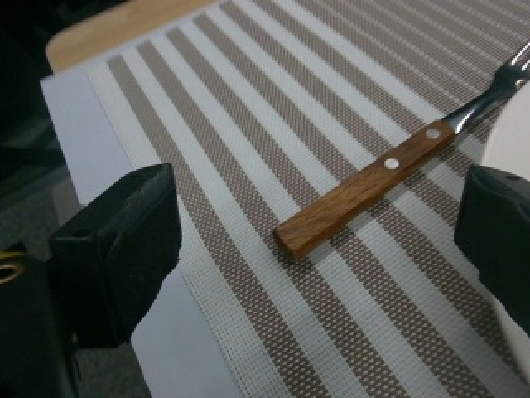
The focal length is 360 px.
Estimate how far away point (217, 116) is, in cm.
20.6
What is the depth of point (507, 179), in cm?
8.9
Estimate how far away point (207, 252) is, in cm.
16.0
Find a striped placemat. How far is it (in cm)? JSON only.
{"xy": [267, 95], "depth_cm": 21.0}
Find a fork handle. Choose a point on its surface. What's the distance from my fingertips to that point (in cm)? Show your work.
Where the fingertips would meet: pixel (326, 205), depth ≈ 11.2 cm
Fork handle: pixel (322, 219), depth ≈ 14.8 cm
Forward = object depth − fingertip depth = 14.8 − 11.2 = 3.6 cm
Right of the fingertips ≈ 0.1 cm
Down from the fingertips ≈ 0.6 cm
Distance = √(forward² + right² + down²) = √(3.6² + 0.1² + 0.6²) = 3.7 cm
